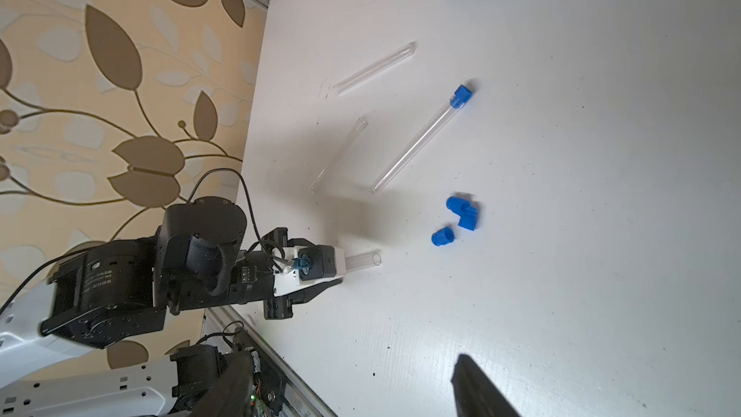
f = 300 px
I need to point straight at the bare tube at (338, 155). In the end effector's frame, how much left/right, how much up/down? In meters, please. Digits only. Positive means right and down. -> (-0.013, 0.060)
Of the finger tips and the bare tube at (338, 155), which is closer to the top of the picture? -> the bare tube at (338, 155)
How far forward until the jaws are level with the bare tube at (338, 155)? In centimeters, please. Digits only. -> 38.6
